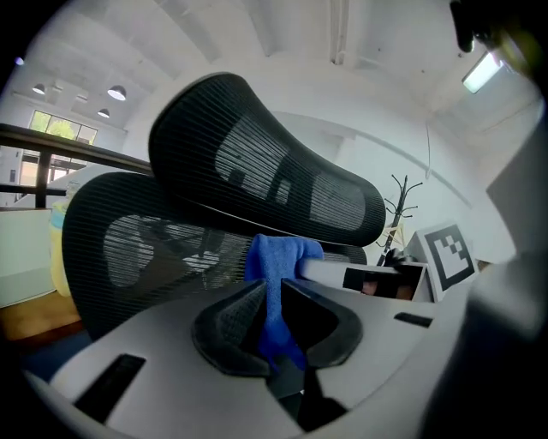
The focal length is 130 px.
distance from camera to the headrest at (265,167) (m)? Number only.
0.137
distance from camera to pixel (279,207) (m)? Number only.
0.157
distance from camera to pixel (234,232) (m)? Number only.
0.143
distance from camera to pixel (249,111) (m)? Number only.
0.104
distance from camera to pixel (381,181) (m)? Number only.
1.139
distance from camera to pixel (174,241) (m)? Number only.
0.108
